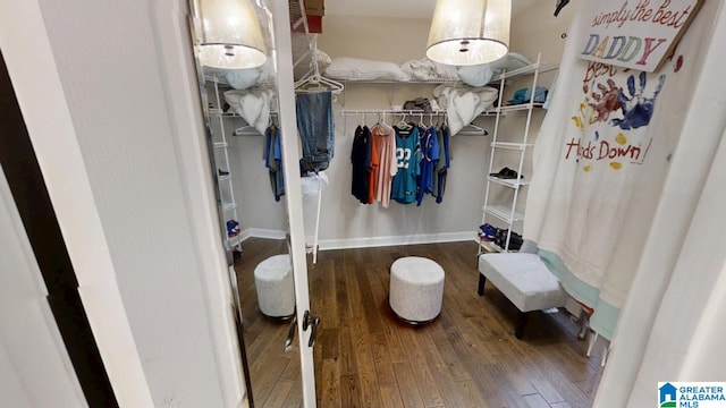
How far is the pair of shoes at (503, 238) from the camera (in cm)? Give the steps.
Edge pixels: (495, 236), (522, 244)
Real size ≈ 28.4 cm
Size in the image = √((522 - 495)² + (244 - 236)²) = 28 px
Focal length ≈ 280 px
Depth = focal length × real size / size in the image = 280 × 28.4 / 28 = 284.0 cm
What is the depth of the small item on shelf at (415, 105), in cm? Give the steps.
Edge pixels: (402, 105), (432, 109)
Real size ≈ 32.4 cm
Size in the image = √((432 - 402)² + (109 - 105)²) = 30 px
Depth = focal length × real size / size in the image = 280 × 32.4 / 30 = 302.4 cm
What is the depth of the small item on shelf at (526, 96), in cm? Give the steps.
Edge pixels: (507, 101), (546, 99)
Real size ≈ 36.2 cm
Size in the image = √((546 - 507)² + (101 - 99)²) = 39 px
Depth = focal length × real size / size in the image = 280 × 36.2 / 39 = 259.9 cm
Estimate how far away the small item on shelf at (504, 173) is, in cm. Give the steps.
Edge pixels: (489, 174), (523, 174)
Real size ≈ 36.1 cm
Size in the image = 523 - 489 = 34 px
Depth = focal length × real size / size in the image = 280 × 36.1 / 34 = 297.3 cm
